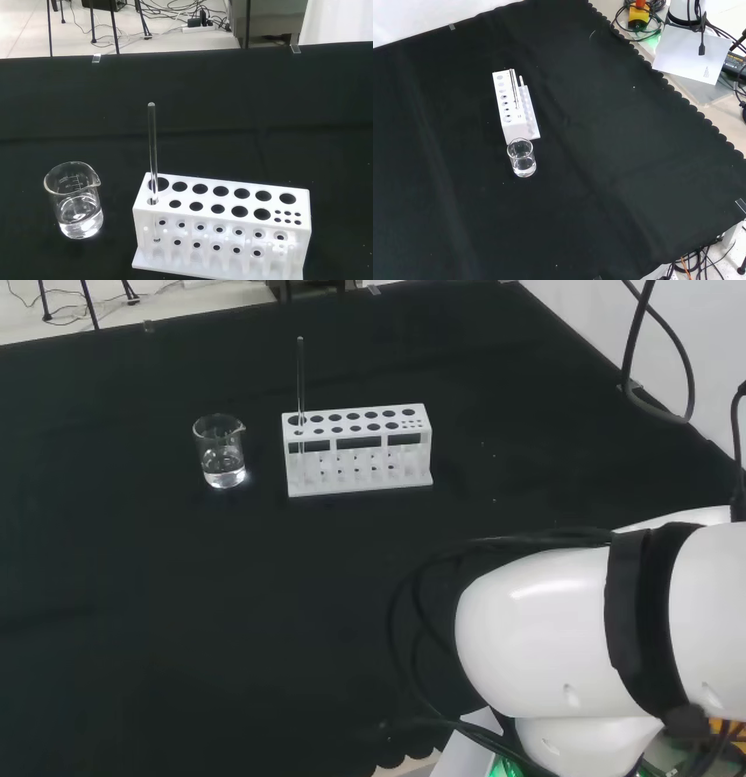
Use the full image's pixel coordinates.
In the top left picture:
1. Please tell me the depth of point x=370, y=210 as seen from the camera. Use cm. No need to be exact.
65cm.
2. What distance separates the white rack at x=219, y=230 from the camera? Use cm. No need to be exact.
56cm.
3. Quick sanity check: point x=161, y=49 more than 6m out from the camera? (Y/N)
N.
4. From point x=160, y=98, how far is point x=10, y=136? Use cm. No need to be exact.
31cm.
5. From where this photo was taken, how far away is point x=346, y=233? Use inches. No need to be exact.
24in.
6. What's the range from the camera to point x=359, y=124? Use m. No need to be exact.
0.81m.
